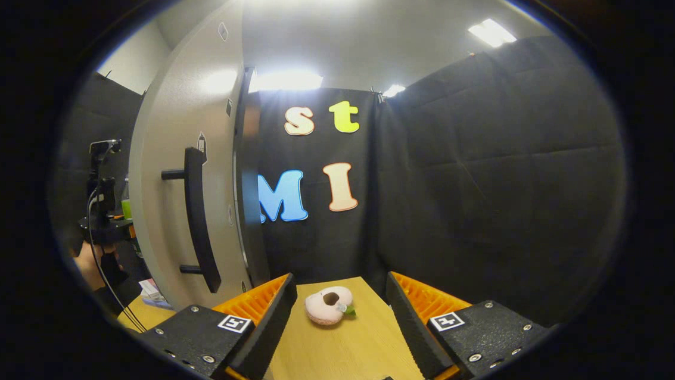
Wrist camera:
Judging by depth only, is the spot at pixel column 363, row 305 nearer to the viewer than the spot at pixel column 350, row 246?
Yes.
Can you tell how far the spot at pixel column 373, row 249 is from the camera? Measure in cm. Roughly is fine.
106 cm, roughly.
Looking at this photo, what's the depth of the spot at pixel column 406, row 263? Measure in cm. Roughly is fine.
90 cm or so.
What's the range from the camera to the spot at pixel column 402, row 109? Measure in cm. Roughly is fine.
Close to 103 cm.
Given 80 cm, is the spot at pixel column 332, row 160 nearer the camera than that?
No.
Estimate, in the real 3D scene, the distance from the spot at pixel column 402, row 109 to the spot at pixel column 406, row 263. Measure in cm. Roughly is fine.
About 102 cm apart.
Depth to the spot at pixel column 391, row 121, please. Measure in cm. Roughly is fine.
112 cm or so.
